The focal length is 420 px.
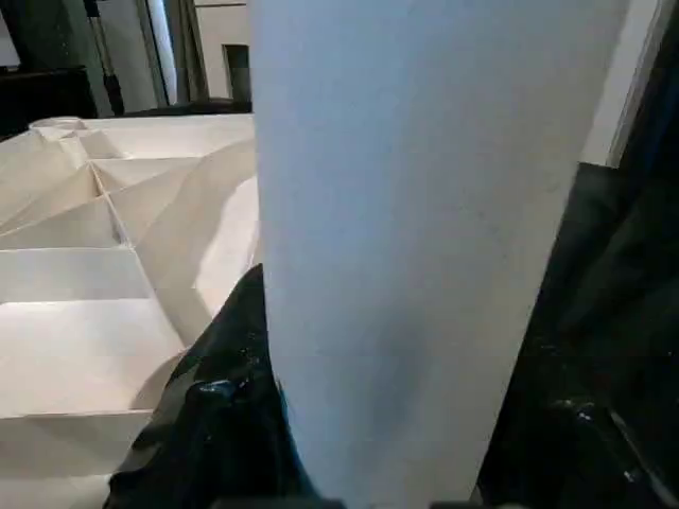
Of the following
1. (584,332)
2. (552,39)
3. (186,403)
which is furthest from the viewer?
(584,332)

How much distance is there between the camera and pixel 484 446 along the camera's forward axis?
0.073 metres

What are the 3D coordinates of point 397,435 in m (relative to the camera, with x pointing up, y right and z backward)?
(-0.027, 0.009, -0.064)

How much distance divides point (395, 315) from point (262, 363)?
27mm

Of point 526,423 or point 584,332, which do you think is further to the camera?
point 584,332

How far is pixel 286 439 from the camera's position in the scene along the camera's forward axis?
73 mm

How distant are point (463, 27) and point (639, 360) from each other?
214 millimetres

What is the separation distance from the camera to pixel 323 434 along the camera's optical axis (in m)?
0.067

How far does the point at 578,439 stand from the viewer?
6.1 cm

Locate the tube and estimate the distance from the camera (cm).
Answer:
(423,234), 4.8 cm

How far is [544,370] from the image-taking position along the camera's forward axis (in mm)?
69

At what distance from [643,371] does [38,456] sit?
0.237m

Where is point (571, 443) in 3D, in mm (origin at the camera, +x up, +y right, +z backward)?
(-28, 35, -63)

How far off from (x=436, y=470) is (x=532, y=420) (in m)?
0.018

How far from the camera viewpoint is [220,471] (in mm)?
61

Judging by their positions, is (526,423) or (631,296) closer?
(526,423)

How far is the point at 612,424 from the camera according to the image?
6.0cm

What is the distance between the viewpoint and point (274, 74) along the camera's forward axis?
0.153ft
